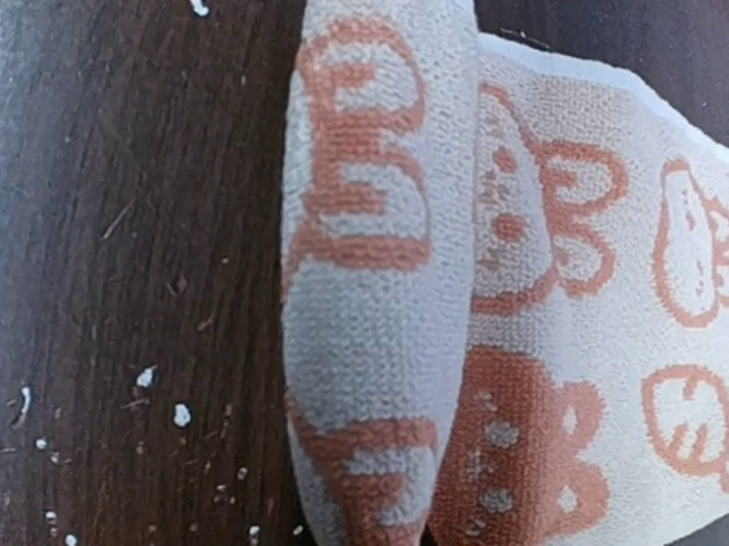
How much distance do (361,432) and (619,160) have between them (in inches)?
4.11

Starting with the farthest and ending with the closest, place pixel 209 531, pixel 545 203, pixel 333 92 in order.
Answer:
pixel 545 203
pixel 209 531
pixel 333 92

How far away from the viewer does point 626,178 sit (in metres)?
0.128

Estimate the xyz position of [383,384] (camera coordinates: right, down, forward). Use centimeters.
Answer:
(0.3, 1.5, 7.2)

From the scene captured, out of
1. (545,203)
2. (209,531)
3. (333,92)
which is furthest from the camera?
(545,203)

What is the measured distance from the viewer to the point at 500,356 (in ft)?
0.348

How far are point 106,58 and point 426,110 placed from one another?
0.064 metres

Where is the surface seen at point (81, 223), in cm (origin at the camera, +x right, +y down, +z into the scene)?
(-5.3, -0.9, 8.7)

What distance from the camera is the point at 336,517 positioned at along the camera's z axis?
0.070m

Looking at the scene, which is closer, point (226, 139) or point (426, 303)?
point (426, 303)

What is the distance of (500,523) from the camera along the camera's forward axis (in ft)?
0.336

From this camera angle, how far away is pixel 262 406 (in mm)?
100

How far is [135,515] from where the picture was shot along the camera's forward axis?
0.291 feet

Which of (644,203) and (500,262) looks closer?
(500,262)

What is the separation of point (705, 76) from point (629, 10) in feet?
0.169

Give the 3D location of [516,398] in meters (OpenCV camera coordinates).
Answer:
(0.032, 0.027, 0.106)

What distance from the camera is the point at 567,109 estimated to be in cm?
12.4

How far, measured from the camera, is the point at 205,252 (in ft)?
0.318

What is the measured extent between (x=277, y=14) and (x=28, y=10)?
0.178 feet

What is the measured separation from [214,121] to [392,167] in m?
0.043

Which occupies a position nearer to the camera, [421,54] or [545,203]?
[421,54]

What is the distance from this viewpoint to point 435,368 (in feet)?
0.254

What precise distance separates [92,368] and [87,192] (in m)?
0.033
